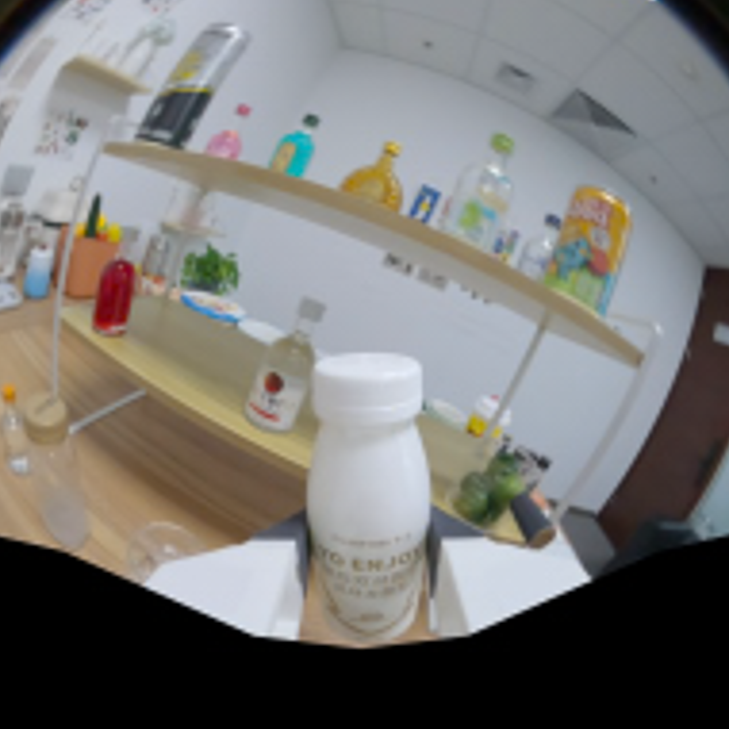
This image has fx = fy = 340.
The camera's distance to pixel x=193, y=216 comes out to 37.6 centimeters.
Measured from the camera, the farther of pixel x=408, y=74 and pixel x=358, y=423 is pixel x=408, y=74.
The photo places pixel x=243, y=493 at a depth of 36.8 centimeters.
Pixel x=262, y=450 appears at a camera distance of 21.8 centimeters.
